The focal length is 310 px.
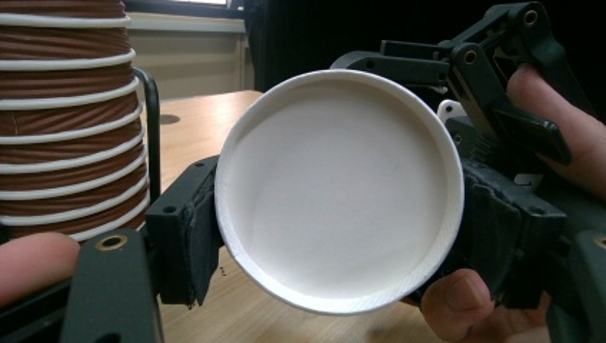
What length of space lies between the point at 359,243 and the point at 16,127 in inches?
5.68

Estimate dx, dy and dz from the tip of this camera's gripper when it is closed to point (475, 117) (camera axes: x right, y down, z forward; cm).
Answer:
(6.2, -3.0, 1.4)

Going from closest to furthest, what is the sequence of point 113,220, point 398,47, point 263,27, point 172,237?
point 172,237, point 398,47, point 113,220, point 263,27

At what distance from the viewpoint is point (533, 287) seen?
7.5 centimetres

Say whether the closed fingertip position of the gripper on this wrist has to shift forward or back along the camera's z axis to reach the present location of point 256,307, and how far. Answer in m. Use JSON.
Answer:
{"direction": "forward", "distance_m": 0.082}

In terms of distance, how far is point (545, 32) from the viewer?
0.111 m

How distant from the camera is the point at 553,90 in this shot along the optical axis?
0.117 metres

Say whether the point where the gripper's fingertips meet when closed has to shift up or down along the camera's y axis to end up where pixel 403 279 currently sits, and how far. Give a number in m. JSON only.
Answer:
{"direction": "down", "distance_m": 0.022}

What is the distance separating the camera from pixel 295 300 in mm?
81

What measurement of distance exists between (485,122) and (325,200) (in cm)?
7.9

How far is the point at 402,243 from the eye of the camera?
0.285ft

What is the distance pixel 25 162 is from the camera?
0.133m

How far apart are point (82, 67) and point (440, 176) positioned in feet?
0.487

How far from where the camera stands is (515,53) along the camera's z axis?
119 mm

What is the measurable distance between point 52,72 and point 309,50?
59.17 inches

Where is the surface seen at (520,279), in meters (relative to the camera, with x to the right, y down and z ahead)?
(0.053, 0.026, 0.074)

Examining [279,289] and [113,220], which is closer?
[279,289]

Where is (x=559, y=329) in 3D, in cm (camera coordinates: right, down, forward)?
(5.4, 3.3, 6.5)

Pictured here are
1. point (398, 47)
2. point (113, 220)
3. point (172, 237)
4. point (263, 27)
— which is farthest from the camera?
point (263, 27)

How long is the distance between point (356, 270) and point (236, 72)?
204.5 cm

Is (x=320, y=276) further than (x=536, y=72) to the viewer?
No

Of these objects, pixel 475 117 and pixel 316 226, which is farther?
pixel 475 117

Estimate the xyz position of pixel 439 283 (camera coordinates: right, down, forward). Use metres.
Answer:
(0.059, 0.048, 0.134)

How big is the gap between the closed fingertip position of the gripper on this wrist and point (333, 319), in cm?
11.7

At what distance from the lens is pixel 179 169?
0.346m

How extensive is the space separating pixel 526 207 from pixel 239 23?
199.2 cm

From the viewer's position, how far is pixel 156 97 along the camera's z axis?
0.552ft
